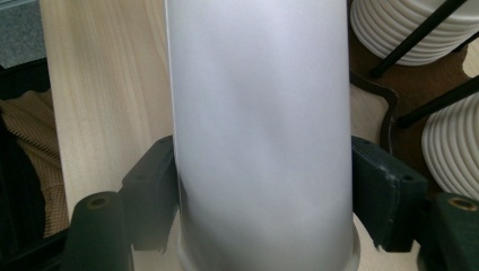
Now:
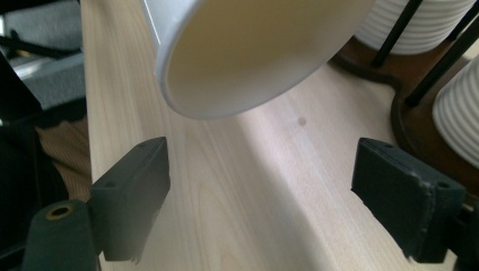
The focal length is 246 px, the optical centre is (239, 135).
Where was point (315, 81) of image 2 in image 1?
hidden
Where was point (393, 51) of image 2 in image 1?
[396, 62]
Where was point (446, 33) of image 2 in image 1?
[453, 48]
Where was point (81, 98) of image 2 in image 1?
[47, 59]
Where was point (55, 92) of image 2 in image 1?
[15, 32]
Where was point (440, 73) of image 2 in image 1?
[439, 107]
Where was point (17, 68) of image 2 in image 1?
out of view
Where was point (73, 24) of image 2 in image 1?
out of view
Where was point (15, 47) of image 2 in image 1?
out of view
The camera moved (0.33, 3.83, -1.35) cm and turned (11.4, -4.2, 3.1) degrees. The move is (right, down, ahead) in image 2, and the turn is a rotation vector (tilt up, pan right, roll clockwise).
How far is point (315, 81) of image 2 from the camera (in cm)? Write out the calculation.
In image 1: hidden, so can't triangulate
Depth by eye ≈ 19.1 cm
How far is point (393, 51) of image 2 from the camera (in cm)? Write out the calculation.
In image 1: (396, 62)
Lens distortion: small
With the camera's turn undone = (396, 62) rotated by (-11.4, 4.2, -3.1) degrees = (412, 102)
Shift in y = 102 − 51 = 51 px
Pixels from centre = 102 − 135 = -33 px
Depth = (focal length × move down − pixels from centre × move ahead) ÷ shift = (246 × 3.83 − (-33) × (-1.35)) ÷ 51 = (942.18 − 44.55) ÷ 51 = 897.63 ÷ 51 = 17.6 cm
